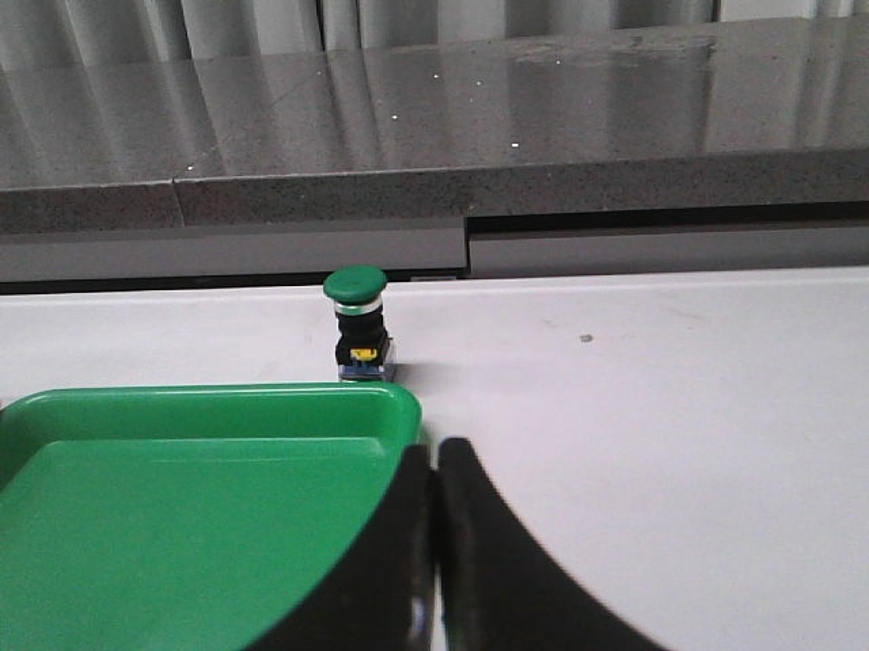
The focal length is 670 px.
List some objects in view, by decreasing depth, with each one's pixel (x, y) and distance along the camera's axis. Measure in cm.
1. black bottle with green cap: [364, 347], 40.6 cm
2. green tray: [192, 517], 34.9 cm

